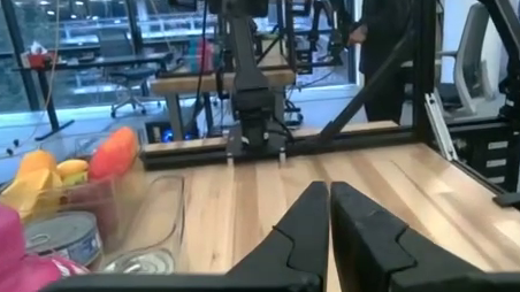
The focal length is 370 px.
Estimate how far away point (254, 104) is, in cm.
74.6
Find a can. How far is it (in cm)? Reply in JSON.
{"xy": [153, 261], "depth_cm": 38.3}
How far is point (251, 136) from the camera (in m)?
0.772
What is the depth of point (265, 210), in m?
0.569
